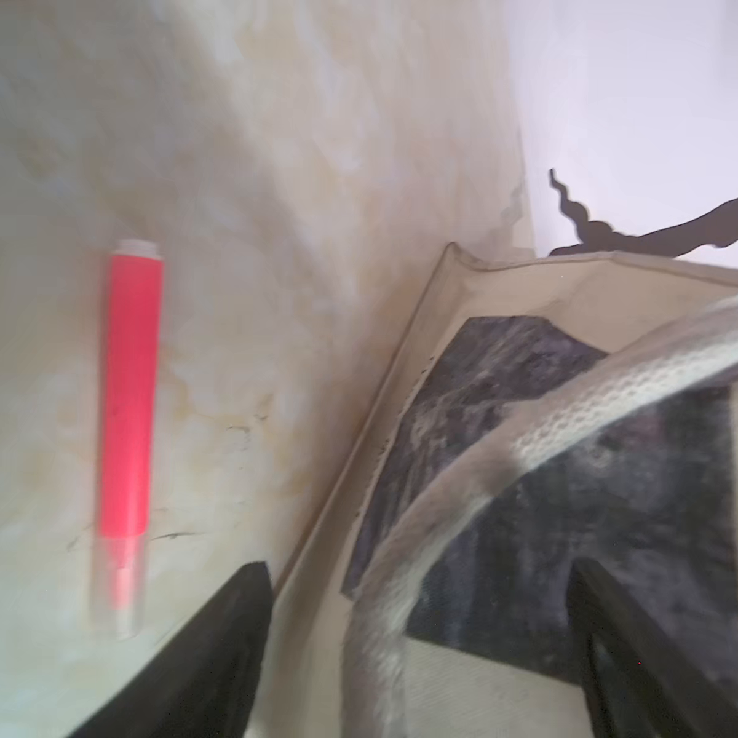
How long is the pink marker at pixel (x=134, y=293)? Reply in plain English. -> About 138 mm.
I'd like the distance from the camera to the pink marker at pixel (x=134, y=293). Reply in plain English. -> 144 mm or so.
